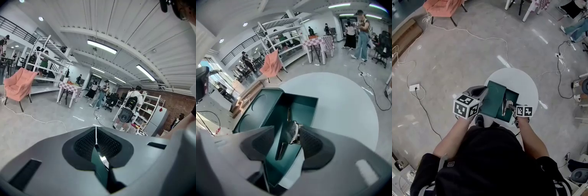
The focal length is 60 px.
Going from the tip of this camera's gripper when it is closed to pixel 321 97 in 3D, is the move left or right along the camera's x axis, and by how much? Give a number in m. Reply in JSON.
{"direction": "right", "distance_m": 0.131}

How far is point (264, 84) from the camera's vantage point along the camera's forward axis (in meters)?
2.088

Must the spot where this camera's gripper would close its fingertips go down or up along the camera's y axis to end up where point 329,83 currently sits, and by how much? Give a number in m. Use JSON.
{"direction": "up", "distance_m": 0.120}

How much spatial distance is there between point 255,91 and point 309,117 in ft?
7.435

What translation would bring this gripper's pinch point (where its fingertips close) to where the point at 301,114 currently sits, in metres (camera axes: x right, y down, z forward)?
(0.049, 0.007, 0.100)

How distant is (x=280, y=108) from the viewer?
199mm

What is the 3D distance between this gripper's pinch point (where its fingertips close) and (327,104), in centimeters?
18.1

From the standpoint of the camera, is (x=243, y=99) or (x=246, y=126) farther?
(x=243, y=99)

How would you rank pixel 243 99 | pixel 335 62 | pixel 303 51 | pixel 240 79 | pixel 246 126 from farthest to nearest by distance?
pixel 240 79
pixel 303 51
pixel 243 99
pixel 335 62
pixel 246 126

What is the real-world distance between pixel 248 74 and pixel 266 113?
5145 millimetres

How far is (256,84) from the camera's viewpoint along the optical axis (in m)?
1.963

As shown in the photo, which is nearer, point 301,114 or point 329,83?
point 301,114

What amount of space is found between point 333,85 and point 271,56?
2132 mm

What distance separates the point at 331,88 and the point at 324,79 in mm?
65

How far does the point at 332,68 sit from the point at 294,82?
1538mm

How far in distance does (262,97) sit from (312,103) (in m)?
0.198

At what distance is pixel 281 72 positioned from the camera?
2.202m

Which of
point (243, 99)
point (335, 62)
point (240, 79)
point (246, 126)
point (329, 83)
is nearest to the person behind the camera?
point (246, 126)

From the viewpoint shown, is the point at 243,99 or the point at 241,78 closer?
the point at 243,99

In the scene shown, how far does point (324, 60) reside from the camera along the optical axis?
1417 millimetres

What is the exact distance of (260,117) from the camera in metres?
0.168

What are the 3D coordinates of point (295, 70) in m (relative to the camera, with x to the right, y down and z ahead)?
(0.059, -0.934, 1.864)

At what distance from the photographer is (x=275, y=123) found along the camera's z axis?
18.5 cm

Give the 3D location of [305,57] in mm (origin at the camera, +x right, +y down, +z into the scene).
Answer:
(578, -1858, 2350)

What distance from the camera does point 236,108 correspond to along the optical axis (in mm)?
1637

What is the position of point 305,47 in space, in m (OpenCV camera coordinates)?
(0.402, -1.508, 1.411)

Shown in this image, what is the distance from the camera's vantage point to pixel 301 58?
7.911 feet
